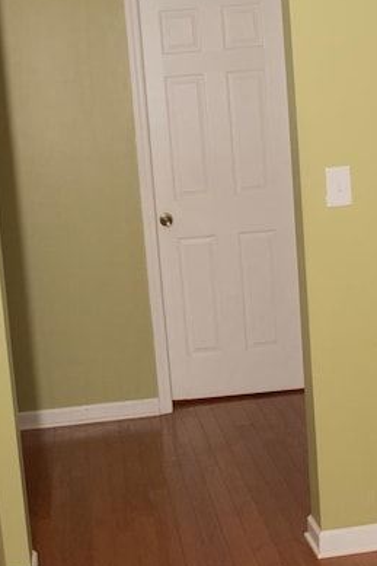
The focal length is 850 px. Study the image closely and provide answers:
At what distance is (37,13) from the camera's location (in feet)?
12.7

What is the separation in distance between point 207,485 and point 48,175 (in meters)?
1.61

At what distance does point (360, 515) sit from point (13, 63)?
2.49 meters

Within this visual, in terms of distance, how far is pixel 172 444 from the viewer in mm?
3897

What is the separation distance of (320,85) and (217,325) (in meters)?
1.95

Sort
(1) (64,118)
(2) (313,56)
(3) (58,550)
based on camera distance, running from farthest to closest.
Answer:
(1) (64,118) > (3) (58,550) > (2) (313,56)

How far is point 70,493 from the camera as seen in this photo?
11.4 ft

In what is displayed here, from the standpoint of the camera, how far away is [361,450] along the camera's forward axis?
9.16 feet

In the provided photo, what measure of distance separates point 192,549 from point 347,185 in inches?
53.0

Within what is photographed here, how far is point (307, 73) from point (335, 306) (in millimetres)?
730

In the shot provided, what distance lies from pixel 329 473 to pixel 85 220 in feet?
6.05

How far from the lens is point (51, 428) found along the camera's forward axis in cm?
421

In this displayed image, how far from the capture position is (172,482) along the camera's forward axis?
3.51 metres

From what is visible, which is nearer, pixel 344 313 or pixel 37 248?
pixel 344 313

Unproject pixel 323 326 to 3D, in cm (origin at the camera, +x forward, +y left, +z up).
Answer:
(270, -43, -13)

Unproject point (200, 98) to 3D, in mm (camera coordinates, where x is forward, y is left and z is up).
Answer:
(4045, -56, 895)

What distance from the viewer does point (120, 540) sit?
10.1 feet

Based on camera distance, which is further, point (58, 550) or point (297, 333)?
point (297, 333)

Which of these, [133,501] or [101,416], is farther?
[101,416]

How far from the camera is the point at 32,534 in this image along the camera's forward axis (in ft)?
10.5

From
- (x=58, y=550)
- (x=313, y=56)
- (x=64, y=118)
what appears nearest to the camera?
(x=313, y=56)

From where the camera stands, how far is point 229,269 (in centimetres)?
425

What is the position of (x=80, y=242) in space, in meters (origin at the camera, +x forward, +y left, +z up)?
(4.09, 0.52, 0.20)
